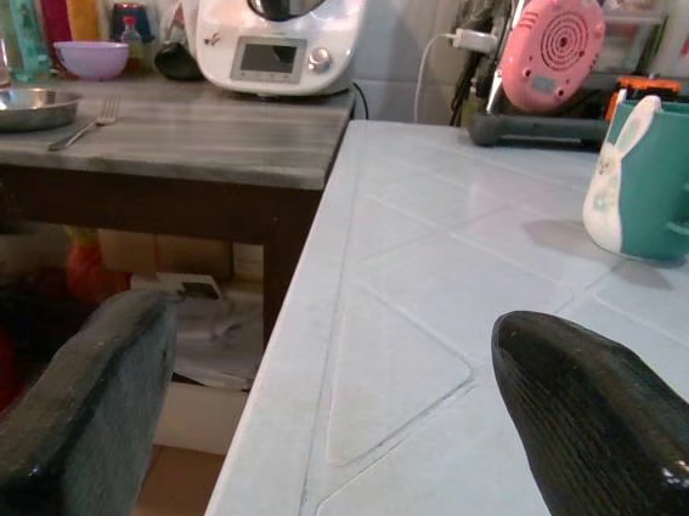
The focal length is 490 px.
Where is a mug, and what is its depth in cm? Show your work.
Pixel: (641, 182)
Opposite edges: (635, 100), (635, 256)
Size in pixels = 256 − 100 = 156 px
Physical size ≈ 9.9 cm
Depth = focal length × physical size / size in pixels = 490 × 9.9 / 156 = 31.1 cm
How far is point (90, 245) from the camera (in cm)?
109.8
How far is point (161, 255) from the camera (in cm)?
104.7
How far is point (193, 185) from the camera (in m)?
0.497
